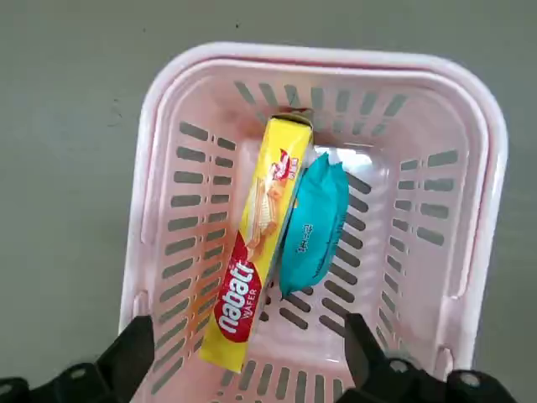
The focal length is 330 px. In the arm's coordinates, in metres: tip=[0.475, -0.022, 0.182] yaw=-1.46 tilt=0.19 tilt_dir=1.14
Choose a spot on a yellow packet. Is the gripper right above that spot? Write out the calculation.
Yellow packet: at (254, 244)
Where the gripper would land: (284, 262)
Error right in the image ~ -0.016 m
Error up in the image ~ 0.022 m
Image right, in the arm's axes = (cos(yaw), sin(yaw)) = (cos(-1.46), sin(-1.46)) = (0.111, -0.994)
Image up, in the arm's axes = (-sin(yaw), cos(yaw)) = (0.994, 0.111)
Move = error right * image right + error up * image up = -0.016 * (0.111, -0.994) + 0.022 * (0.994, 0.111) = (0.020, 0.018) m
New position = tip + move = (0.475, -0.022) + (0.020, 0.018) = (0.495, -0.004) m
Length of the move = sqrt(0.020**2 + 0.018**2) = 0.027 m
Lined up (within 0.02 m)? 0.027 >= 0.02, so no
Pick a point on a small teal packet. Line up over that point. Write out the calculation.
Small teal packet: at (312, 222)
Where the gripper would land: (284, 262)
Error right in the image ~ 0.024 m
Error up in the image ~ 0.035 m
Image right, in the arm's axes = (cos(yaw), sin(yaw)) = (cos(-1.46), sin(-1.46)) = (0.111, -0.994)
Image up, in the arm's axes = (-sin(yaw), cos(yaw)) = (0.994, 0.111)
Move = error right * image right + error up * image up = 0.024 * (0.111, -0.994) + 0.035 * (0.994, 0.111) = (0.037, -0.020) m
New position = tip + move = (0.475, -0.022) + (0.037, -0.020) = (0.512, -0.042) m
Length of the move = sqrt(0.037**2 + (-0.020)**2) = 0.042 m
Already lined up (within 0.02 m)? 0.042 >= 0.02, so no
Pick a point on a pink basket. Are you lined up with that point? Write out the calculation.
Pink basket: at (168, 193)
Where the gripper would land: (284, 262)
Error right in the image ~ -0.065 m
Error up in the image ~ 0.061 m
Image right, in the arm's axes = (cos(yaw), sin(yaw)) = (cos(-1.46), sin(-1.46)) = (0.111, -0.994)
Image up, in the arm's axes = (-sin(yaw), cos(yaw)) = (0.994, 0.111)
Move = error right * image right + error up * image up = -0.065 * (0.111, -0.994) + 0.061 * (0.994, 0.111) = (0.053, 0.071) m
New position = tip + move = (0.475, -0.022) + (0.053, 0.071) = (0.528, 0.049) m
Length of the move = sqrt(0.053**2 + 0.071**2) = 0.089 m
Lined up (within 0.02 m)? 0.089 >= 0.02, so no
